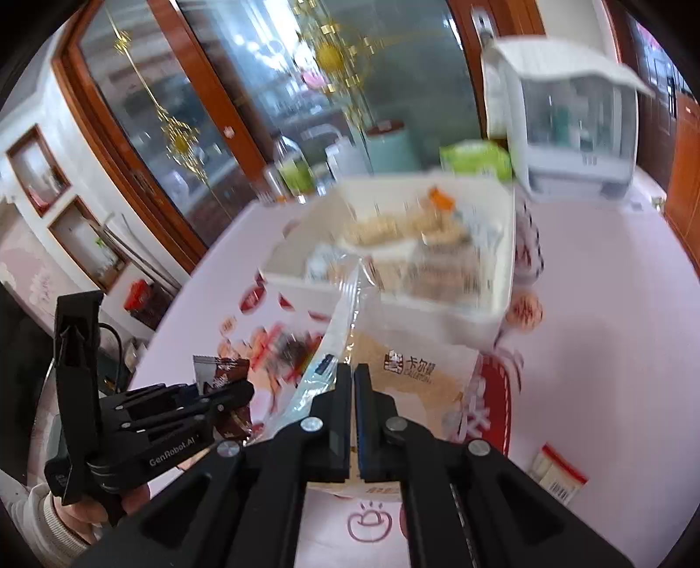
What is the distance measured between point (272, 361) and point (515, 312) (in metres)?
0.325

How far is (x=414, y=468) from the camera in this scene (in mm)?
58

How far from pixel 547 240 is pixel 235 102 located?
807mm

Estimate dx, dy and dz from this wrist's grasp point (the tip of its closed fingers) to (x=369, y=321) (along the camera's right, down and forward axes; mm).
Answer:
(9, -25, 20)

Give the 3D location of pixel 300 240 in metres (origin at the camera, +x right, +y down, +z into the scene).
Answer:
(-0.080, -0.095, 0.413)

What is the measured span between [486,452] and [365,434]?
0.038 metres

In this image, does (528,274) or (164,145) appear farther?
(164,145)

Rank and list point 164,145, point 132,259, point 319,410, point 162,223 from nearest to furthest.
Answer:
point 319,410 → point 164,145 → point 162,223 → point 132,259

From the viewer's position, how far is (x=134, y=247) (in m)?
1.186

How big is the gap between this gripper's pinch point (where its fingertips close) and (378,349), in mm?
25

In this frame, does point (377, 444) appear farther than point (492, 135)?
No

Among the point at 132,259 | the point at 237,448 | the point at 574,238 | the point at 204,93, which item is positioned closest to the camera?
the point at 237,448

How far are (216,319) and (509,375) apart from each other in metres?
0.495

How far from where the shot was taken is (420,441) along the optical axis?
2.71 inches

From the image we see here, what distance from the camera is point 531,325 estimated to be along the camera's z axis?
26.2cm

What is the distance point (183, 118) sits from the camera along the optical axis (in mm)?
623

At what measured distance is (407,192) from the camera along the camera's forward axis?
1.350ft

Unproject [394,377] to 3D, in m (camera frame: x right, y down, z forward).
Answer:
(0.025, 0.044, 0.147)

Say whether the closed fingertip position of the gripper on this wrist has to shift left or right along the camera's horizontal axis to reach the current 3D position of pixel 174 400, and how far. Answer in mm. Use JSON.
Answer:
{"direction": "left", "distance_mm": 148}

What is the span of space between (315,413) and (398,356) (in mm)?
73

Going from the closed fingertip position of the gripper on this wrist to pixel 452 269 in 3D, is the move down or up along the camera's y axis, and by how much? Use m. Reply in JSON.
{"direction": "up", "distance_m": 0.073}

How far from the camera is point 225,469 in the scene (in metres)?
0.055

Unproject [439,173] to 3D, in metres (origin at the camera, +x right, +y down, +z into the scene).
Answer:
(0.202, -0.293, 0.541)

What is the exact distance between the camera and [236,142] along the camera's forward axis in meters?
0.632

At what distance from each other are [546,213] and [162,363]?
2.631 feet

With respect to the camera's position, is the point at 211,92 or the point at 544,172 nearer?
the point at 544,172

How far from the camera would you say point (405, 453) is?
66 mm
